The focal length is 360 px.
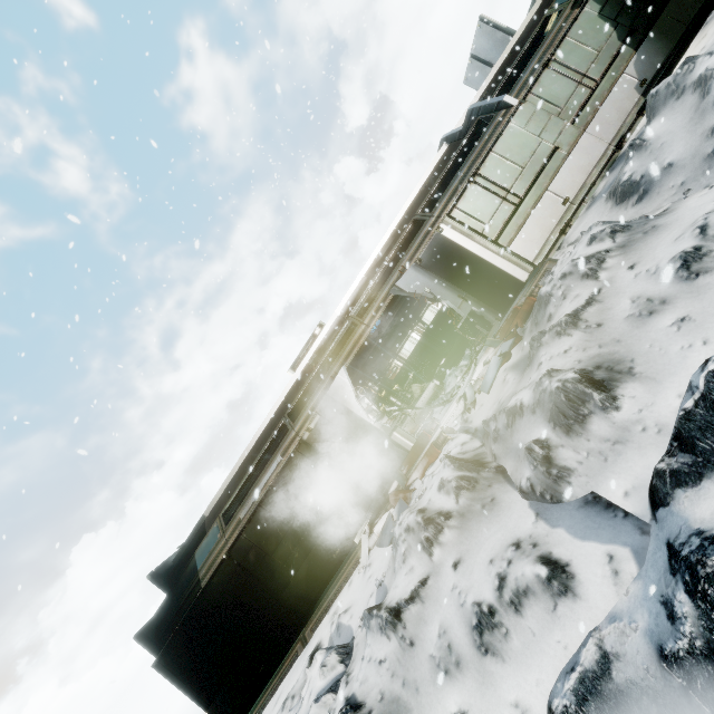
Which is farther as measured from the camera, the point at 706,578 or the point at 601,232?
the point at 601,232

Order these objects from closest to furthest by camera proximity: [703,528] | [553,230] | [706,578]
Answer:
[706,578] < [703,528] < [553,230]

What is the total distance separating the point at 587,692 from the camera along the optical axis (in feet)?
9.24

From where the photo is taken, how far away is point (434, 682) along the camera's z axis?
3992mm

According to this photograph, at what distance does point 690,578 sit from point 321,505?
7.95 m

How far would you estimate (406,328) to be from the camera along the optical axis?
1775 centimetres

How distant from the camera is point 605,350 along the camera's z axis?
15.5 ft

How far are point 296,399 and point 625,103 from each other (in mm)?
11805

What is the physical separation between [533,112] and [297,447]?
35.5ft

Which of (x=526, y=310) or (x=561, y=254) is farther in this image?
(x=561, y=254)

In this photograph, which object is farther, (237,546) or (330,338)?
(330,338)

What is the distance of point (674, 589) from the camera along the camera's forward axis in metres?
2.59

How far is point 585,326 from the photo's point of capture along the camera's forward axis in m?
5.16

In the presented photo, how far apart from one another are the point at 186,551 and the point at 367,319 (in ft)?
33.8

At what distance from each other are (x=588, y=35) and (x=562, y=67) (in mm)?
1067

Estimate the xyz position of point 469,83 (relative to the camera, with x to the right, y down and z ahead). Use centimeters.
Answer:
(592, -1447, 1886)

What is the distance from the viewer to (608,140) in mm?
9156

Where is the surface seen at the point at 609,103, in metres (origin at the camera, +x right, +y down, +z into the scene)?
(6.52, -6.55, 9.21)

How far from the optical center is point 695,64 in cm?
644

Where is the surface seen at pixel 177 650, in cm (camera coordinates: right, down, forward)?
(-476, 781, 948)

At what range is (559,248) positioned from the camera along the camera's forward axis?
902 centimetres

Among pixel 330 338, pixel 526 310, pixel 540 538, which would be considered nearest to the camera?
pixel 540 538

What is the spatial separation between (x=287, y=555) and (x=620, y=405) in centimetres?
852
